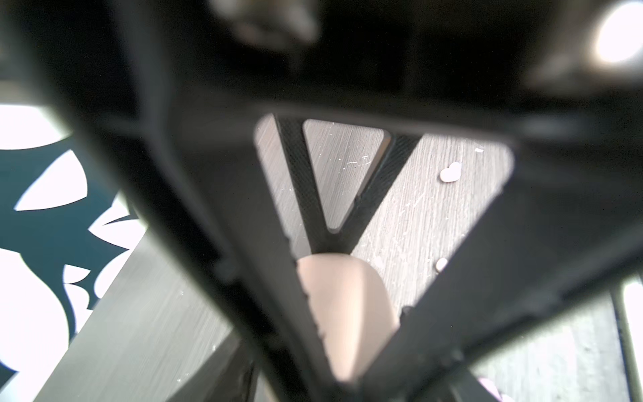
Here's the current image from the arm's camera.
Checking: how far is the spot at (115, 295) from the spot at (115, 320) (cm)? Around 5.3 cm, point to point.
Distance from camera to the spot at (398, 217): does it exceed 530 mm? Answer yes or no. No.
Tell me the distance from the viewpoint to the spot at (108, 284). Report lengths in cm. It's about 47.9 cm away.
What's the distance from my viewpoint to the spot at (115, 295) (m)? Roughly 0.430 m.
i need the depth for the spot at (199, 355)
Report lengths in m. I'd estimate 0.300 m.
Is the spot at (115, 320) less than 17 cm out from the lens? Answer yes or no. No.
